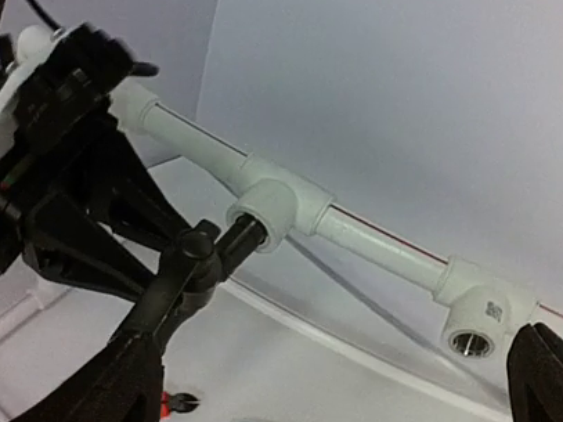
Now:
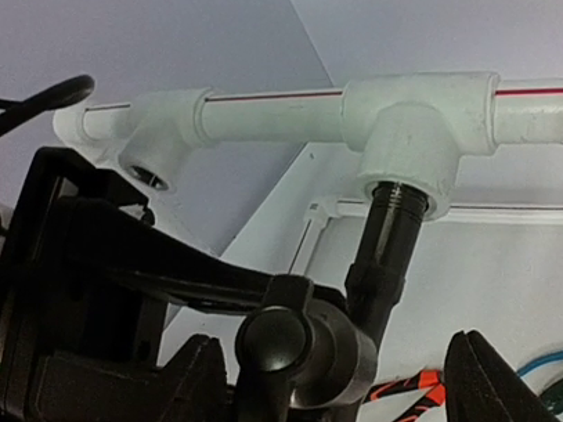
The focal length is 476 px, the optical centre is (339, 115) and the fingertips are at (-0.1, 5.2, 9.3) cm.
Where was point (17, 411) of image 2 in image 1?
[15, 212]
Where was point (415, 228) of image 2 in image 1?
[253, 247]
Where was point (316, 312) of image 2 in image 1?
[213, 247]
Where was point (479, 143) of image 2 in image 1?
[307, 226]
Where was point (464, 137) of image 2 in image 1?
[300, 218]
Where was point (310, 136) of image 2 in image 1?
[211, 167]
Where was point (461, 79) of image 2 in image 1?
[316, 188]
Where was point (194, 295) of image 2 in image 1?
[140, 211]
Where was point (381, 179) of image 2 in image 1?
[248, 212]
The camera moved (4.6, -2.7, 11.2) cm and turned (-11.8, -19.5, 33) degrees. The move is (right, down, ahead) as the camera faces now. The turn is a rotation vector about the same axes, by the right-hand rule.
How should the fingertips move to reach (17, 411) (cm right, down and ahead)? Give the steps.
In image 1: (15, 212)
Lens distortion: too large to triangulate
Depth by eye ≈ 9.6 cm
Right of the camera ≈ -9.2 cm
Down from the camera ≈ 8.5 cm
Offset = (right, down, depth) − fingertips = (-9.2, 8.5, 9.6) − (-0.1, 5.2, 9.3) = (-9.1, 3.3, 0.3) cm
Between the fingers? no
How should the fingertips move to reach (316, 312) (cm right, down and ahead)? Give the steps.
In image 1: (213, 247)
Lens distortion: large, but it has little effect on this depth
Corrected for the turn = (213, 247) rotated by (11.8, 19.5, -33) degrees = (432, 149)
Shift in y = 149 − 312 = -163 px
Pixels from centre = 149 − 115 = 34 px
Depth = (focal length × move down − pixels from centre × move ahead) ÷ shift = (476 × (-2.7) − 34 × 11.2) ÷ (-163) = (-1285.2 − 380.8) ÷ (-163) = -1666 ÷ (-163) = 10.2 cm
Right of the camera ≈ -0.5 cm
Down from the camera ≈ 4.5 cm
Offset = (right, down, depth) − fingertips = (-0.5, 4.5, 10.2) − (-0.1, 5.2, 9.3) = (-0.4, -0.7, 0.9) cm
Between the fingers? maybe
